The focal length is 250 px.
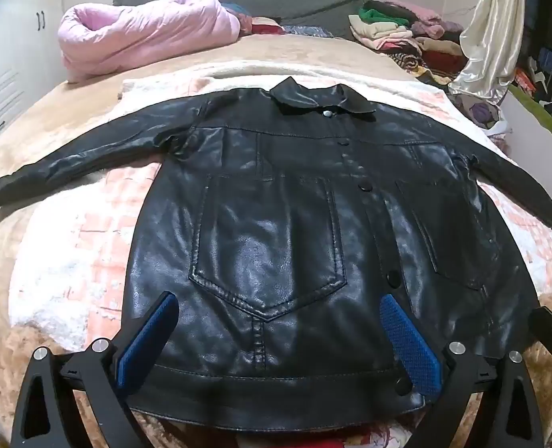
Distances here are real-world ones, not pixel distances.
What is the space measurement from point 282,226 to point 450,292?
0.590 feet

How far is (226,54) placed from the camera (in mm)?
798

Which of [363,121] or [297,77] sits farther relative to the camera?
[297,77]

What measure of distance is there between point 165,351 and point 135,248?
9.4 cm

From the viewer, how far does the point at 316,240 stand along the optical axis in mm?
215

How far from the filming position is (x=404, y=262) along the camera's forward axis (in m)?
0.21

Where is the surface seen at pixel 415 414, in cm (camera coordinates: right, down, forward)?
(11.5, 15.8, 13.3)

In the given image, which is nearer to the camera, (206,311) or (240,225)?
(206,311)

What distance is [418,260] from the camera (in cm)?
21.1

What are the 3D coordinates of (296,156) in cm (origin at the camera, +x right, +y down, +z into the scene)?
(2.6, -8.7, 31.0)

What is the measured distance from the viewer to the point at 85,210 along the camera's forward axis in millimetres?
225

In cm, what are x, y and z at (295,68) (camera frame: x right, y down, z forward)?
(5.3, -42.4, 57.6)

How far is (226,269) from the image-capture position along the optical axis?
19.3 cm

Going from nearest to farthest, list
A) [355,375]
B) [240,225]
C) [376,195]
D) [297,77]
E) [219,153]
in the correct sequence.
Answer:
[355,375]
[240,225]
[376,195]
[219,153]
[297,77]

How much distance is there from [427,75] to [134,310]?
1.97 m

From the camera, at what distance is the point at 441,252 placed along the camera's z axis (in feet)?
0.71

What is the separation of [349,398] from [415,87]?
0.93 meters

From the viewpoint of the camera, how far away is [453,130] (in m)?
0.40

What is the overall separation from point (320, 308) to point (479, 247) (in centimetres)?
22.1

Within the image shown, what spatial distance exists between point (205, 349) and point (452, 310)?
0.724ft

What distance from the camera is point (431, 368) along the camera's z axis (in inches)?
2.27

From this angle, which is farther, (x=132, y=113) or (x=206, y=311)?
(x=132, y=113)

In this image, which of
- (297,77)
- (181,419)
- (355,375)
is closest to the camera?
(181,419)
